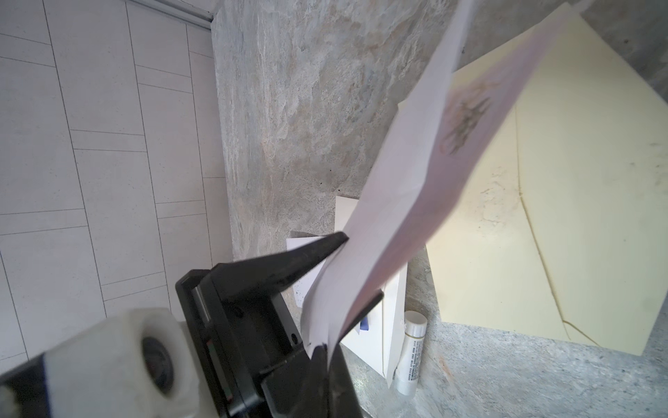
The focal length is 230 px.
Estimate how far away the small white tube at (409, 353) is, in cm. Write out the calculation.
Physical size ≈ 9.7 cm
Edges: (403, 394), (416, 312)
Apparent size = sqrt((416 - 403)^2 + (394 - 312)^2) = 83 px
Distance from the camera = focal length * physical size / apparent size = 230 * 9.7 / 83 = 26.9 cm
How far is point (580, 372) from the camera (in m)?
0.177
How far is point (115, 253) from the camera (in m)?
0.580
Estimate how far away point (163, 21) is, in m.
0.581
